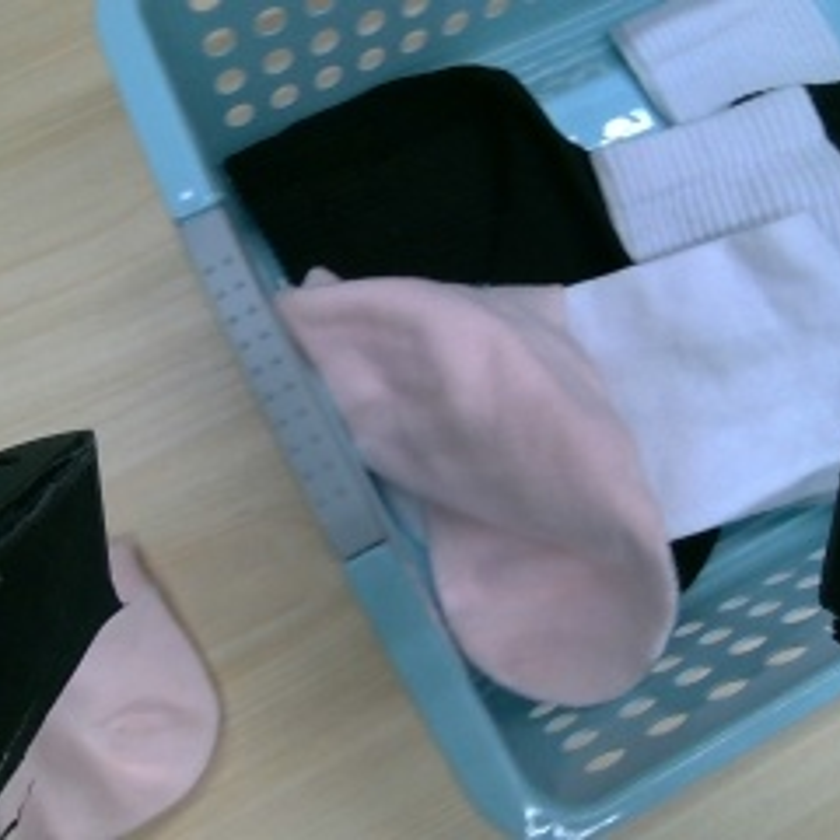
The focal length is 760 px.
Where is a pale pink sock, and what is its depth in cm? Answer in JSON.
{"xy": [453, 365], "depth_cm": 17.6}
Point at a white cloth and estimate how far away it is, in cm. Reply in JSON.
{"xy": [750, 351], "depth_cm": 21.9}
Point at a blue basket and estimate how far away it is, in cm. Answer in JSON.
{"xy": [225, 64], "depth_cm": 20.9}
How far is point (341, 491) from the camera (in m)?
0.15
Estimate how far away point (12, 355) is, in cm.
23.8
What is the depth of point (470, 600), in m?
0.21
